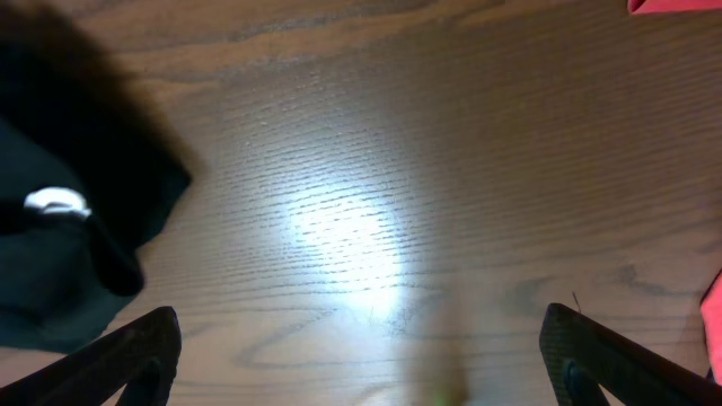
Camera distance of pixel 547,55?

Its depth is about 20cm.

how far pixel 650,293 from pixel 178,29

36cm

From where this photo was taken, how far away is pixel 606,338?

Around 7cm.

Camera-to-pixel 51,47 range?

Pixel 51,47 sits about 21cm away.

Where along the depth axis is pixel 650,293, counting from the camera?

Pixel 650,293 sits about 27cm away.

Estimate the distance between the camera and pixel 178,29.

I'd say 20cm.

Report the depth value at pixel 517,371.

Approximately 31cm.

